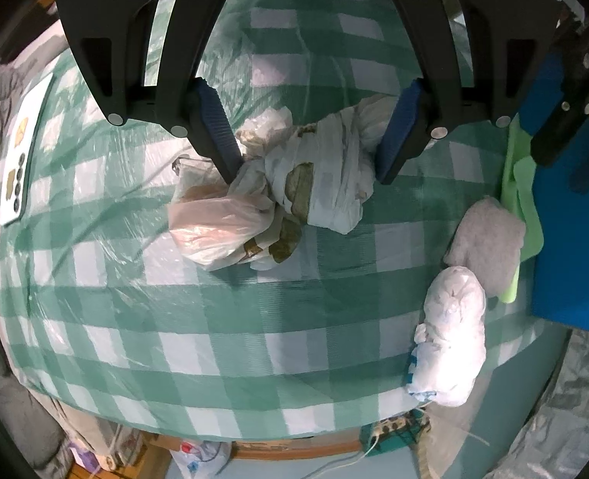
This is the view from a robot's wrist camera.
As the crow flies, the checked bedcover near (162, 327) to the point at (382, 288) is 135 mm.
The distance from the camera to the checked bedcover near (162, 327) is 121 mm.
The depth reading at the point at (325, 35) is 126 mm.
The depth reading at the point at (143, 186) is 119 mm.
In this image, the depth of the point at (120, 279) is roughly 118 mm.
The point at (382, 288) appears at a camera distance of 133 mm.
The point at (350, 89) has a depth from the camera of 128 mm.
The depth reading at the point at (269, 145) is 97 mm.
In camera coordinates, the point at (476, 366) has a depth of 97 mm.
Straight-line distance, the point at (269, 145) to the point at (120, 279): 120 mm.
